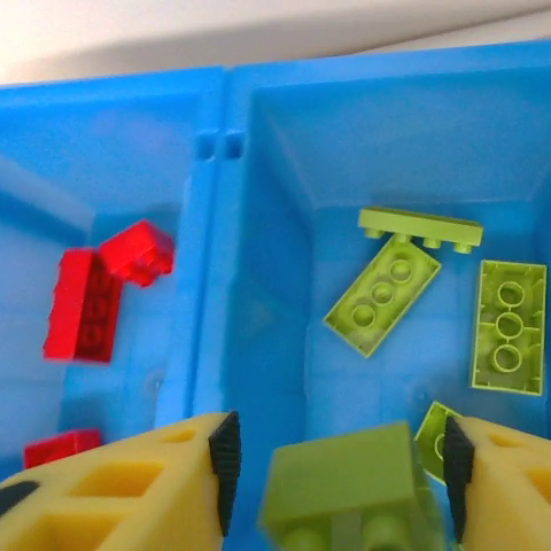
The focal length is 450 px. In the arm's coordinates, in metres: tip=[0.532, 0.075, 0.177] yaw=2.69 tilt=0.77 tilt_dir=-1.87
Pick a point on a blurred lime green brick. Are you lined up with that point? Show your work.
Blurred lime green brick: pixel (344, 483)
Spot straight below the gripper: (344, 436)
Gap right in the image ≈ 0.001 m
Gap up in the image ≈ -0.009 m
Image right, in the arm's axes = (cos(yaw), sin(yaw)) = (cos(2.69), sin(2.69)) = (-0.900, 0.436)
Image up, in the arm's axes = (-sin(yaw), cos(yaw)) = (-0.436, -0.900)
Move = gap right × image right + gap up × image up = 0.001 × (-0.900, 0.436) + (-0.009) × (-0.436, -0.900) = (0.003, 0.009) m
Goal = tip + move = (0.532, 0.075) + (0.003, 0.009) = (0.535, 0.084) m
Length of the move = √(0.003² + 0.009²) = 0.009 m
Lined up (within 0.02 m)? 0.009 < 0.02, so yes
